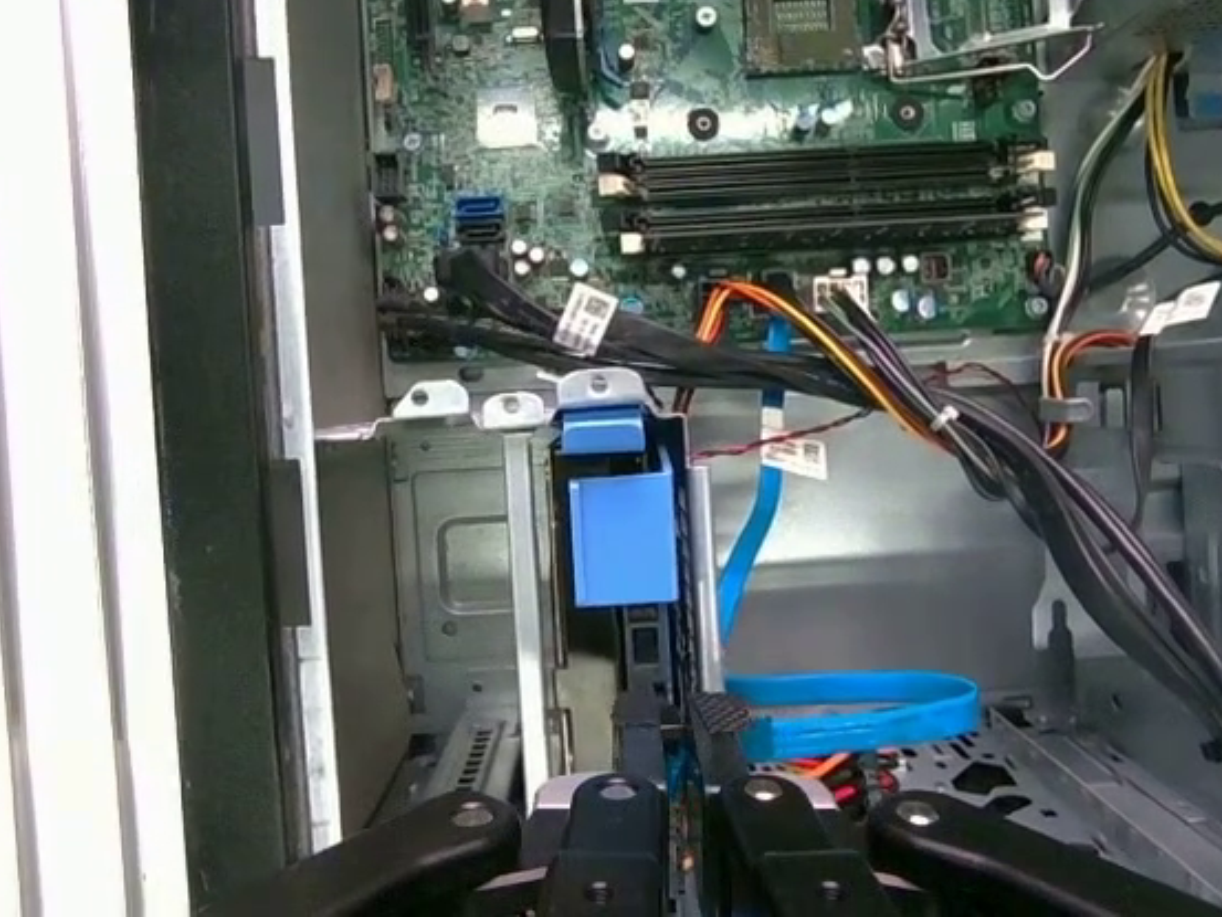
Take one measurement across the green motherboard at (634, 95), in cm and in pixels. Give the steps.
Physical size ~ 24.2 cm
Opposite edges: (372, 95), (1037, 95)
Size in the image = 1037 - 372 = 665 px
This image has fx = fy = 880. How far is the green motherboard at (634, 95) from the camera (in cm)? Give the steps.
Distance from the camera = focal length * physical size / size in the image = 880 * 24.2 / 665 = 32.0 cm
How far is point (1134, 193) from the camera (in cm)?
33.0
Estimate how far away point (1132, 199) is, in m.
0.330
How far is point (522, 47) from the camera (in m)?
0.317
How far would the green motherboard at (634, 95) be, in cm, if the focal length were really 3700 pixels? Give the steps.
Distance from the camera = focal length * physical size / size in the image = 3700 * 24.2 / 665 = 134.6 cm
